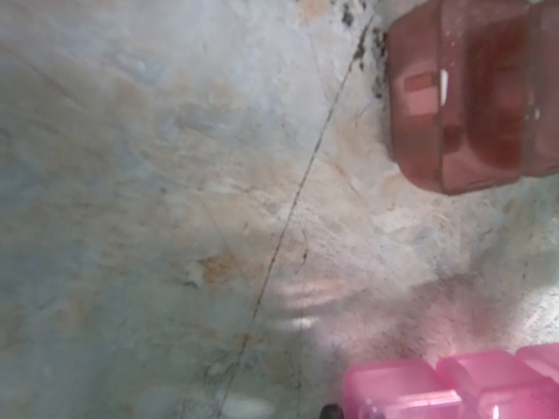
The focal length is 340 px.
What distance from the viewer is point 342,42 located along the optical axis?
81mm

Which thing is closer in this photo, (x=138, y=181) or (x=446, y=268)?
(x=138, y=181)

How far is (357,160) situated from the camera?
0.087 meters

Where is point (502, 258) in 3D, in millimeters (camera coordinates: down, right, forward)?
(16, 78, 107)

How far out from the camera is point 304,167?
84 millimetres

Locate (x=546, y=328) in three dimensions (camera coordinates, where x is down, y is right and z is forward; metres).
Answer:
(0.046, 0.109, 0.121)

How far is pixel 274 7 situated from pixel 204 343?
0.073 meters

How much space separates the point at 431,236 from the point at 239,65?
6.8 centimetres

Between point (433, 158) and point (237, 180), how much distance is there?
4.5cm

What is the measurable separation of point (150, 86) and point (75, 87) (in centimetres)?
1.2

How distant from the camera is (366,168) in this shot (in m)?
0.088

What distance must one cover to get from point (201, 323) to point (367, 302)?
44 millimetres

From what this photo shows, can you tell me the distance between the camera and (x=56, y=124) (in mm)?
72

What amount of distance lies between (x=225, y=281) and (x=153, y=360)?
0.074 ft

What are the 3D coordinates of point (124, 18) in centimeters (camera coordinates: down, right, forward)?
(-3.3, -2.7, 7.2)

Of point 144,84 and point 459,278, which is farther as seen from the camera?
point 459,278

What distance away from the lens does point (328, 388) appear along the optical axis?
98 mm

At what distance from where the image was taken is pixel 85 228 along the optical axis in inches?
3.01

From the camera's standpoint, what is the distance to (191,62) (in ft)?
0.246

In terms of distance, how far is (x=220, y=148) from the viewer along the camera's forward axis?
0.079m

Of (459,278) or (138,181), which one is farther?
(459,278)
